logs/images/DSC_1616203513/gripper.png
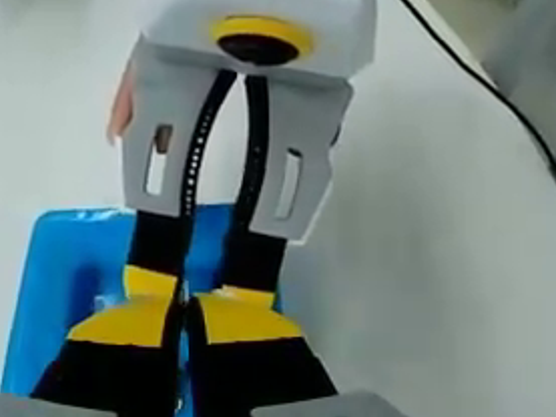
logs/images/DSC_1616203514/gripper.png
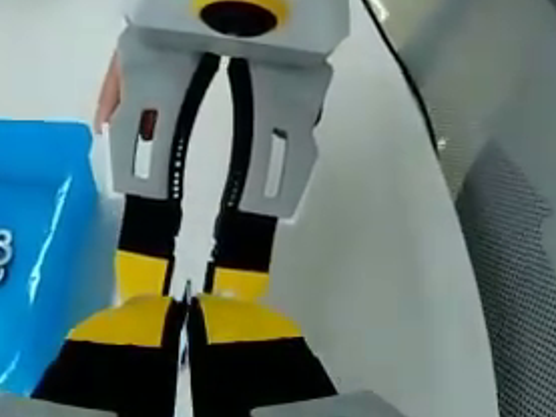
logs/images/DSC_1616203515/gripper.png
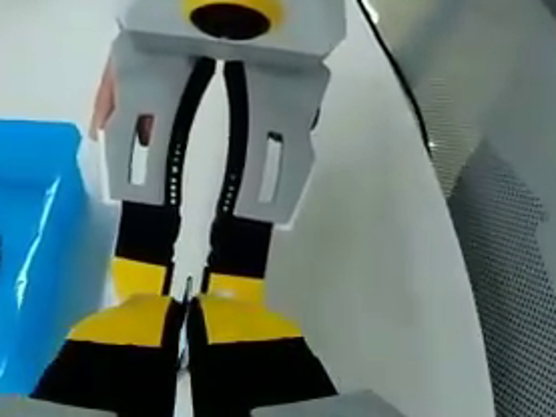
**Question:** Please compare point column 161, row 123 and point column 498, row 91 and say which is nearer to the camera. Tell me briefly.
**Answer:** Point column 161, row 123 is closer.

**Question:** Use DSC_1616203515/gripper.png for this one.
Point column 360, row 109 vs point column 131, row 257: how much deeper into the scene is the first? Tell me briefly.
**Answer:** 204mm behind.

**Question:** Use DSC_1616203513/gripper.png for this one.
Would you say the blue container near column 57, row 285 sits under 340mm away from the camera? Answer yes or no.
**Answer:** Yes.

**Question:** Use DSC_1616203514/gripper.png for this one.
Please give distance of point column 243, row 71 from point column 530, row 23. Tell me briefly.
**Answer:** Somewhere around 281mm.

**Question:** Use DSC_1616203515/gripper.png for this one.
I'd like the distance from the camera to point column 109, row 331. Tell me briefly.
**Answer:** 90mm or so.

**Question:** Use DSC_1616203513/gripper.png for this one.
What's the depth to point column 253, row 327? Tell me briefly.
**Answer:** The depth is 99mm.

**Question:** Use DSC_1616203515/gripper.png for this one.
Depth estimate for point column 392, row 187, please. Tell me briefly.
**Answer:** It's 307mm away.

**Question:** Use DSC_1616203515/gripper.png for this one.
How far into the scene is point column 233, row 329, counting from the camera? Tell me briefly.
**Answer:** 97mm from the camera.

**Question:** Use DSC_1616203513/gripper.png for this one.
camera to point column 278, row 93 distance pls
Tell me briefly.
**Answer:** 155mm, roughly.

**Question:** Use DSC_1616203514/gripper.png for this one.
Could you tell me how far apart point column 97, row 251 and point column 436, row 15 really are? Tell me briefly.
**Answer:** Looks like 378mm.

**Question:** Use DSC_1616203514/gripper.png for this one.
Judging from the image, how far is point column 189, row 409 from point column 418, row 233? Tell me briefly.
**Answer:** roughly 182mm

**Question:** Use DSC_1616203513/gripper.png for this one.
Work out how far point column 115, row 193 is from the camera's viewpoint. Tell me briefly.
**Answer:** 278mm from the camera.

